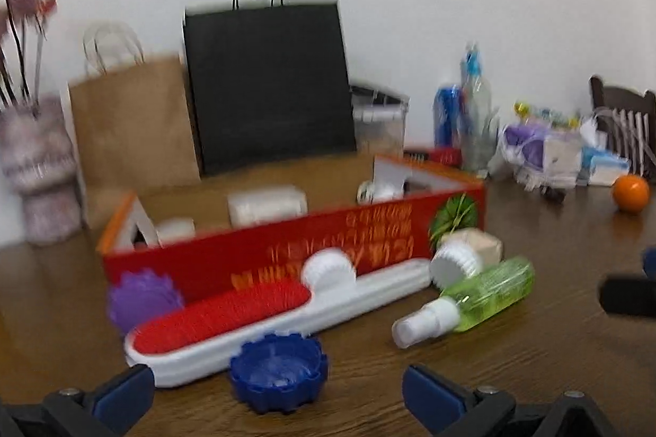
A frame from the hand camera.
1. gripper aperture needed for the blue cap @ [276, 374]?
5.2cm
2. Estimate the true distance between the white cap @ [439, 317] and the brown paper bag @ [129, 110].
57.6cm
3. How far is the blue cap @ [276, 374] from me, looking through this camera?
20.4cm
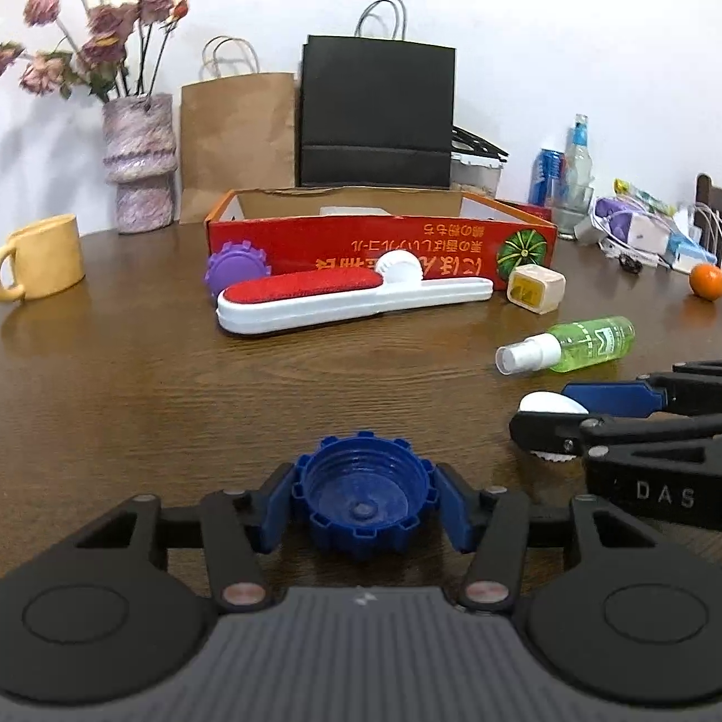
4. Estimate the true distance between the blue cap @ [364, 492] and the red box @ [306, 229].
23.5cm
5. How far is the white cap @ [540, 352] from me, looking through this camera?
23.7cm
